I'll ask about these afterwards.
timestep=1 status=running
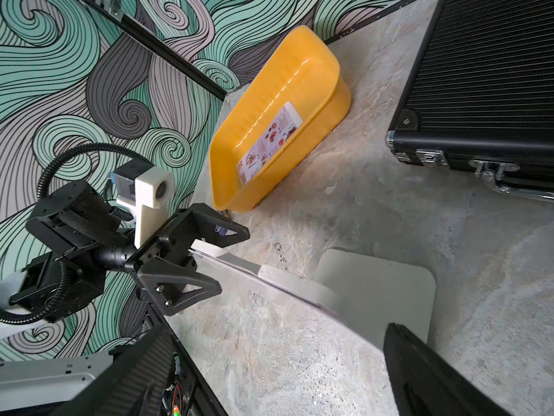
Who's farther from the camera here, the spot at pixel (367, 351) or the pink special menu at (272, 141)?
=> I'd go with the pink special menu at (272, 141).
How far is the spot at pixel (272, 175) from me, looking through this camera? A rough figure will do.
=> Somewhere near 453 mm.
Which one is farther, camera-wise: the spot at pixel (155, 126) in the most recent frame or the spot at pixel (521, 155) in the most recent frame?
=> The more distant is the spot at pixel (155, 126) in the most recent frame.
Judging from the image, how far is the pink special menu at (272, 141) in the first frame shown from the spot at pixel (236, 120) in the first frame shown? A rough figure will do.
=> About 134 mm, straight-line.
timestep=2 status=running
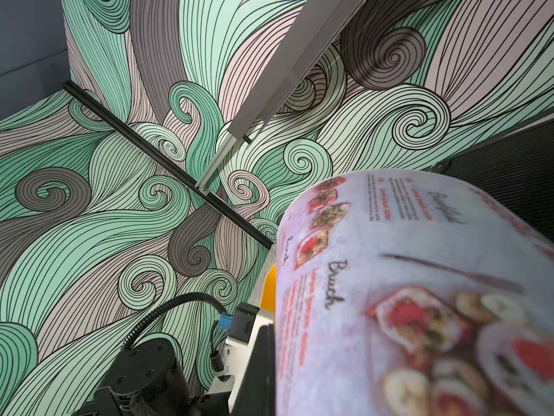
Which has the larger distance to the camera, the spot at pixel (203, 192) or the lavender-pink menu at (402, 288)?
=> It would be the spot at pixel (203, 192).
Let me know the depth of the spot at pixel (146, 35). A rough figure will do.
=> Its depth is about 601 mm.
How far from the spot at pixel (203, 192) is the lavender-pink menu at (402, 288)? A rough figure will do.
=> About 913 mm.
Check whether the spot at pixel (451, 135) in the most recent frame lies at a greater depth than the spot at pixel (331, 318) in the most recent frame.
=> yes
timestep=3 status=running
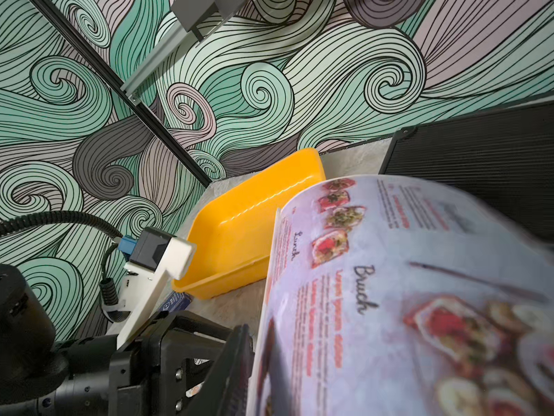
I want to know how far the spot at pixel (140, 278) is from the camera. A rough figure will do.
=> Its depth is about 192 mm.
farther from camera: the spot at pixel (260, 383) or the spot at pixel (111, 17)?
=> The spot at pixel (111, 17) is further.
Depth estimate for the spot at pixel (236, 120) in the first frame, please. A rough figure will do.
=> Maybe 606 mm.
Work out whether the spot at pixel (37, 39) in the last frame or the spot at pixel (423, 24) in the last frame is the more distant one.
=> The spot at pixel (37, 39) in the last frame is the more distant one.
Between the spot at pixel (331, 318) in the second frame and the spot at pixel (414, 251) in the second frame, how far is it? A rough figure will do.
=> They're about 32 mm apart.
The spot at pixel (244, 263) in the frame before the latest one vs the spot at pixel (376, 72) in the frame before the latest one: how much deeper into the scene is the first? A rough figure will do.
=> It's 494 mm farther away.
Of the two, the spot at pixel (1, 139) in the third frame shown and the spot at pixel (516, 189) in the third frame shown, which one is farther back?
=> The spot at pixel (1, 139) in the third frame shown, I'd say.
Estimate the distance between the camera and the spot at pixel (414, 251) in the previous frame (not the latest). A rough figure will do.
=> It's 72 mm away.
